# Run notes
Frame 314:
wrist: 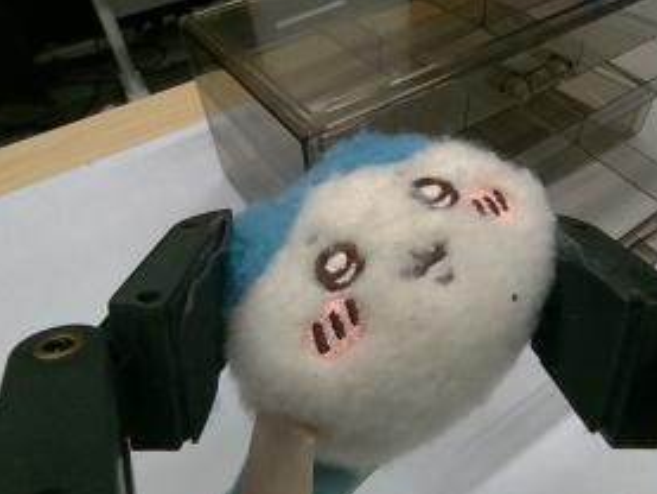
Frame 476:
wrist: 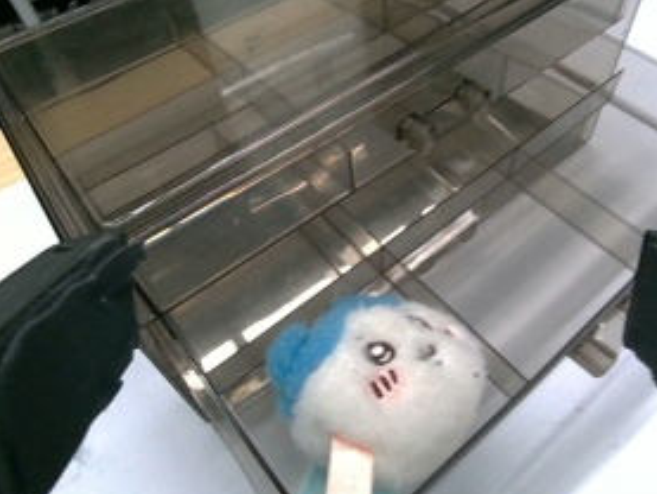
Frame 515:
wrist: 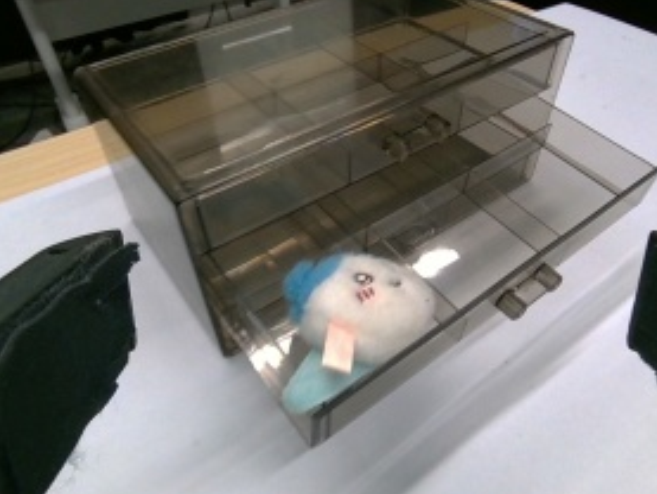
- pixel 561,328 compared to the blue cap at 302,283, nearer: the blue cap at 302,283
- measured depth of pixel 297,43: 29.3 cm
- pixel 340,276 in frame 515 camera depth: 19.5 cm
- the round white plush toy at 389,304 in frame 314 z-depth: 7.9 cm
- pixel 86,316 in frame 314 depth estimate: 26.7 cm
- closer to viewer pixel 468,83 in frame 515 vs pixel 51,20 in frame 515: pixel 468,83 in frame 515
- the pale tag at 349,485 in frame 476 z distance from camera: 11.4 cm
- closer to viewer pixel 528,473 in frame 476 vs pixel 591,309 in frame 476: pixel 528,473 in frame 476
